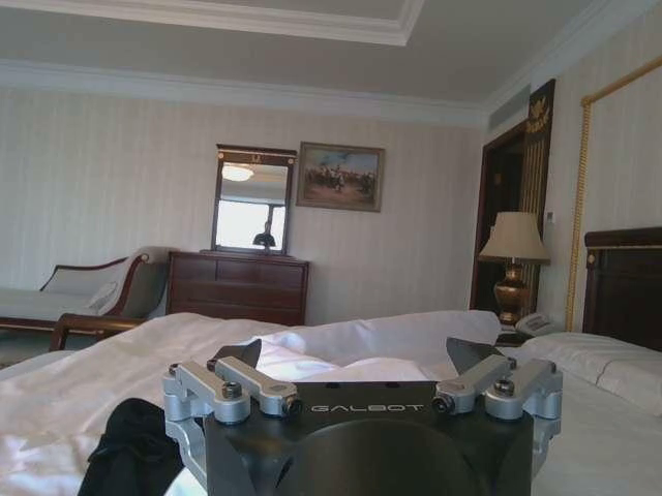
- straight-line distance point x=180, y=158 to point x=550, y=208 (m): 3.08
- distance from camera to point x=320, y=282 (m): 3.80
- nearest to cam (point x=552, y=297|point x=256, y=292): point x=552, y=297
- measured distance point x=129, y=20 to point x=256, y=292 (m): 2.15
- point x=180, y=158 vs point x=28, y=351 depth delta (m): 0.70
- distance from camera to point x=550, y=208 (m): 2.61
